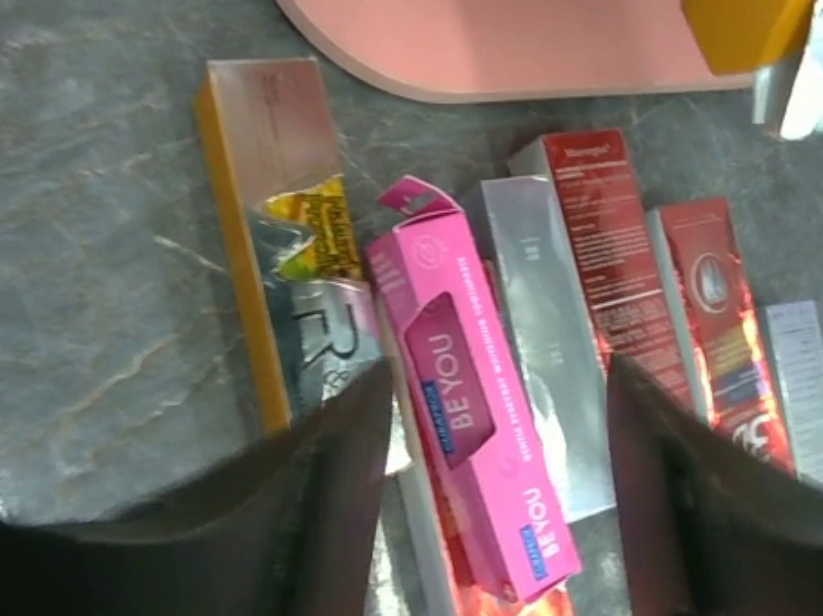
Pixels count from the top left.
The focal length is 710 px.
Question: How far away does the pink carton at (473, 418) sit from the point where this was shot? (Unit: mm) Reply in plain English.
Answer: The estimated depth of the pink carton at (473, 418) from the camera is 293mm.

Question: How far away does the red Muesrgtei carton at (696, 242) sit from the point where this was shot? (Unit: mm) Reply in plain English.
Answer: The estimated depth of the red Muesrgtei carton at (696, 242) from the camera is 406mm.

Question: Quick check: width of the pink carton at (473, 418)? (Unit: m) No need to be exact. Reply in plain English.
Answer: The pink carton at (473, 418) is approximately 0.05m in width.

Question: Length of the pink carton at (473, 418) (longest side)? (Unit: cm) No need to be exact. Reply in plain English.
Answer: The longest side of the pink carton at (473, 418) is approximately 18cm.

